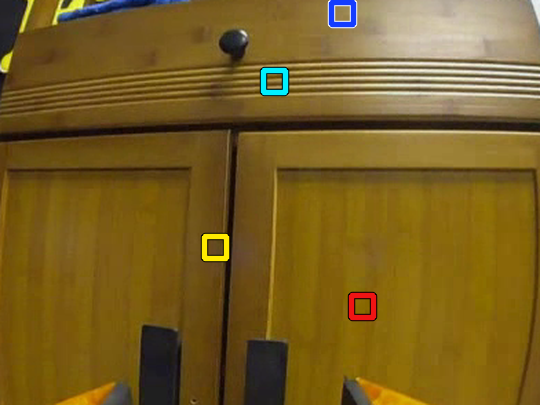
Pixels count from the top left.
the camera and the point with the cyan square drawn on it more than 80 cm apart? No.
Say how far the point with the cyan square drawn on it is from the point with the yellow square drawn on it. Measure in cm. ~16.5 cm.
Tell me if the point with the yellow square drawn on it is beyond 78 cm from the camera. No.
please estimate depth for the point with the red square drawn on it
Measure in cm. ~32.4 cm.
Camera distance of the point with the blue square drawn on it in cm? ~36.9 cm.
